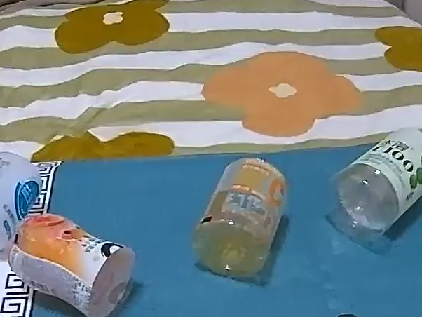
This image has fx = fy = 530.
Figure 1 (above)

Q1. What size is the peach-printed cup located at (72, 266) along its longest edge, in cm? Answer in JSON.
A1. {"answer_cm": 9.2}

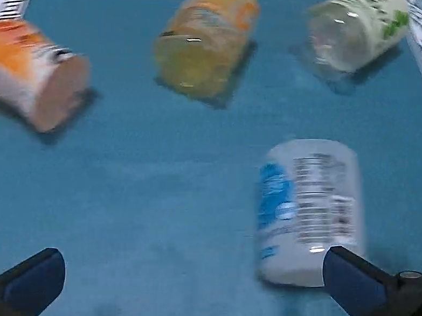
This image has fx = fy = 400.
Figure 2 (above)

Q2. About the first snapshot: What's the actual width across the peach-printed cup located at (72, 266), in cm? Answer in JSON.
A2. {"answer_cm": 5.1}

